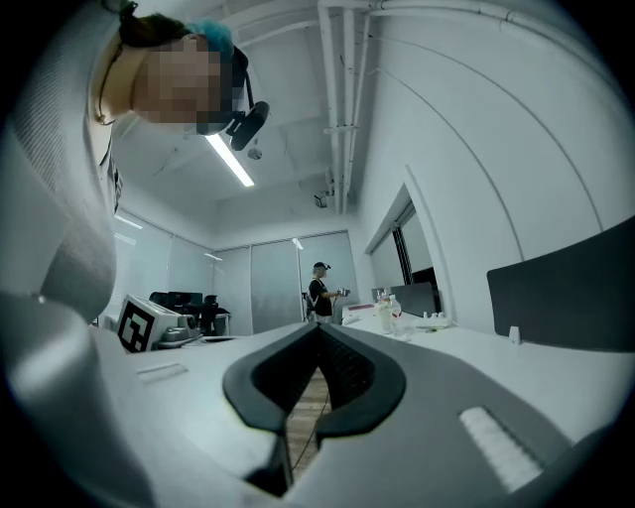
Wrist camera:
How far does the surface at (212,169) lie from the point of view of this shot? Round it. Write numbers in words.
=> two hundred fifty-one centimetres
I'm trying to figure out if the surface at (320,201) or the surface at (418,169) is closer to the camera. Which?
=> the surface at (418,169)
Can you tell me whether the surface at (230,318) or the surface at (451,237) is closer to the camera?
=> the surface at (451,237)
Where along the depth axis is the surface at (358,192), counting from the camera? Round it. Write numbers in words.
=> two hundred ninety-three centimetres
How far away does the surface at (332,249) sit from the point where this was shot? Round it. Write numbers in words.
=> three hundred twenty-eight centimetres
